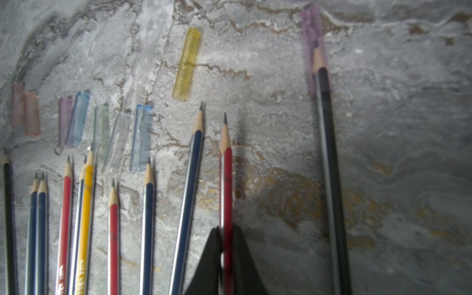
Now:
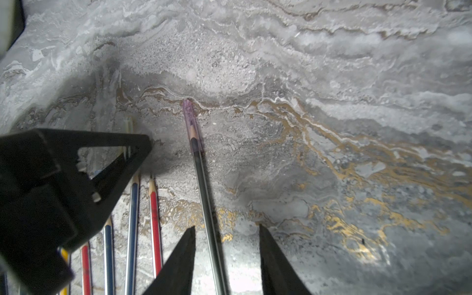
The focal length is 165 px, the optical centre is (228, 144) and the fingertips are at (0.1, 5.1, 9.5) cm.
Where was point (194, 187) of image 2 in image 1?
[304, 153]
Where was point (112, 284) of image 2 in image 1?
[149, 262]
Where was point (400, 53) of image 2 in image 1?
out of view
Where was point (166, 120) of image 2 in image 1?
[259, 40]
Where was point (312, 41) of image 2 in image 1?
out of view
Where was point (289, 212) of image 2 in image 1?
out of view
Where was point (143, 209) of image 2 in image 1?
[205, 171]
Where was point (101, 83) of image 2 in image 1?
out of view
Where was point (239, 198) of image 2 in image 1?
[399, 183]
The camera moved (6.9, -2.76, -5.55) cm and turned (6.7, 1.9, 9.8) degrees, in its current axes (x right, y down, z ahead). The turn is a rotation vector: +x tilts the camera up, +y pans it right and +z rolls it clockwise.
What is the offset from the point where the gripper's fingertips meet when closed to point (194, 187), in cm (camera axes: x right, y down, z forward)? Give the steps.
In image 1: (304, 153)
Lens distortion: small
Without the rotation = (304, 153) rotated by (-6.7, -1.9, -9.8) degrees = (300, 160)
Disparity in x = 300 - 194 = 106 px
Pixels from centre = 300 - 228 = 72 px
Depth = (focal length * move right - pixels from centre * move ahead) / disparity = (165 * 6.9 - 72 * (-5.55)) / 106 = (1138.5 - (-399.6)) / 106 = 1538.1 / 106 = 14.5 cm
Right of the camera ~ -2.9 cm
Down from the camera ~ 3.5 cm
From the fingertips = (right, down, depth) - fingertips = (-2.9, 3.5, 14.5) - (0.1, 5.1, 9.5) = (-3.0, -1.6, 5.0) cm
Between the fingers? no
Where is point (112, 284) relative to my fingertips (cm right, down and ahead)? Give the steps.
In image 1: (149, 262)
Lens distortion: small
Without the rotation = (149, 262) rotated by (-6.7, -1.9, -9.8) degrees = (159, 310)
Disparity in x = 159 - 112 = 47 px
Pixels from centre = 159 - 228 = -69 px
Depth = (focal length * move right - pixels from centre * move ahead) / disparity = (165 * 6.9 - (-69) * (-5.55)) / 47 = (1138.5 - 382.95) / 47 = 755.55 / 47 = 16.1 cm
Right of the camera ~ -11.3 cm
Down from the camera ~ 12.8 cm
From the fingertips = (right, down, depth) - fingertips = (-11.3, 12.8, 16.1) - (0.1, 5.1, 9.5) = (-11.4, 7.7, 6.6) cm
Between the fingers? no
